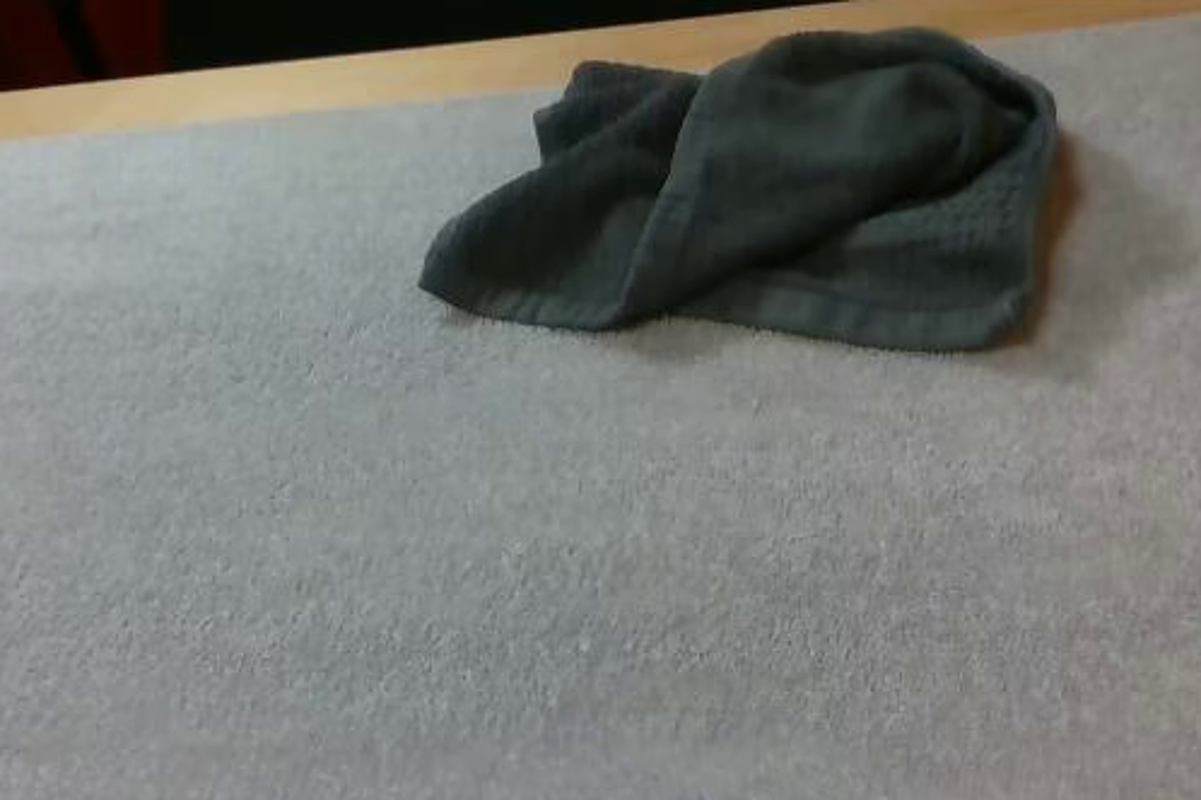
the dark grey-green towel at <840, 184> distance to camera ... 55.5 cm
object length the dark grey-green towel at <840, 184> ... 19.1 cm
